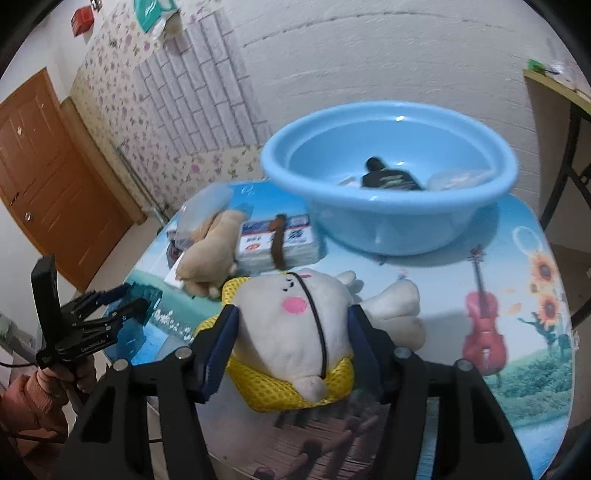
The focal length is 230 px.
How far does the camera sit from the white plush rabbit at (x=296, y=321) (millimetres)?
104 mm
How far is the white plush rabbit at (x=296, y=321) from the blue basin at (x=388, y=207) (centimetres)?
7.4 cm
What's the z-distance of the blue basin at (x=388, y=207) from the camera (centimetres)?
10.8 cm
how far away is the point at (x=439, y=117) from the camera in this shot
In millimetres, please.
211 mm
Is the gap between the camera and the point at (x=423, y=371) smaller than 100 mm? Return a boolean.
true
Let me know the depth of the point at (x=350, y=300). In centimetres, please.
12.2 cm
